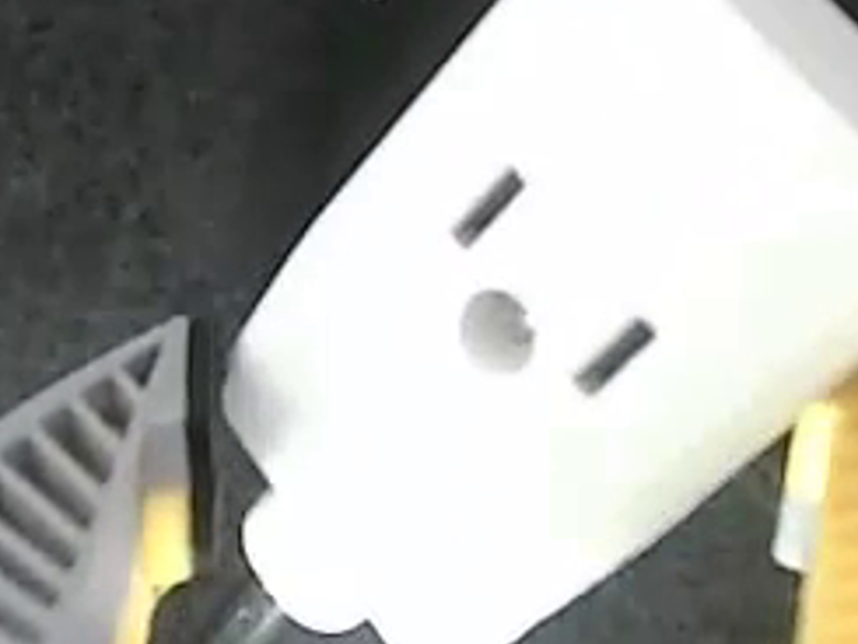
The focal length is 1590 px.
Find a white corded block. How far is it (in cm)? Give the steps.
Pixel: (670, 197)
Edge pixels: (390, 136), (729, 475)
Size in the image = sqrt((729 - 390)**2 + (475 - 136)**2) = 479 px
Physical size ~ 3.1 cm
Depth = focal length * physical size / size in the image = 1590 * 3.1 / 479 = 10.3 cm
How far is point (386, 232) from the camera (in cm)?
11.1
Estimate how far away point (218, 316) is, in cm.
13.0
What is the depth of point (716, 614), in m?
0.125
